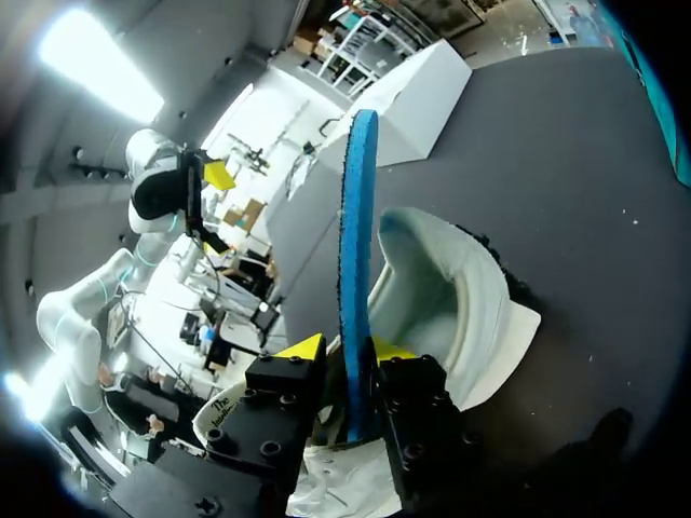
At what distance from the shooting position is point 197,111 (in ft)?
10.89

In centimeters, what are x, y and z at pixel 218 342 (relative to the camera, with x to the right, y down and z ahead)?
(-104.2, 71.4, 154.4)

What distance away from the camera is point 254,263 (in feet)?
13.90

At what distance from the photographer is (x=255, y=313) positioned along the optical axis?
1838mm

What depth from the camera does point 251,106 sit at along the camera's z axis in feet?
12.41

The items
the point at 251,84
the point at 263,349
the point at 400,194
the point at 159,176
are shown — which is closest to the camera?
the point at 159,176

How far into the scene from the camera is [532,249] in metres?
0.14

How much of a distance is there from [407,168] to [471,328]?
32.7 centimetres

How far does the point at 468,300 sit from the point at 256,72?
5.64m

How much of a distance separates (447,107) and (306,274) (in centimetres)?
44.7

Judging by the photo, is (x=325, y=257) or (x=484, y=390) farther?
(x=325, y=257)

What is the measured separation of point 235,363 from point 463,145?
4.37 metres

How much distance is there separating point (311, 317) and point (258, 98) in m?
5.15

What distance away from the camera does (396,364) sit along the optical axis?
8.2cm

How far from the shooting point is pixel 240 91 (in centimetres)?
355.4

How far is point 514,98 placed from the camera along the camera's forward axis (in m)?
0.20

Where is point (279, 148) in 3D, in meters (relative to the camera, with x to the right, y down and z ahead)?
(-1.293, -2.009, 3.875)

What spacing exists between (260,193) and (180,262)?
310.3 centimetres

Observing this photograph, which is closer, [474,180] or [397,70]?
[474,180]

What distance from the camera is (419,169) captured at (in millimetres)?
329

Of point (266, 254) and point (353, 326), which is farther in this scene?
point (266, 254)

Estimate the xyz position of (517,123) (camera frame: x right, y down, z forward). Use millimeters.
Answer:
(211, -162, 189)

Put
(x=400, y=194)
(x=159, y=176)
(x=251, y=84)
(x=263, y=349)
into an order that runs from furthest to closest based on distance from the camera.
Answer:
1. (x=251, y=84)
2. (x=263, y=349)
3. (x=400, y=194)
4. (x=159, y=176)
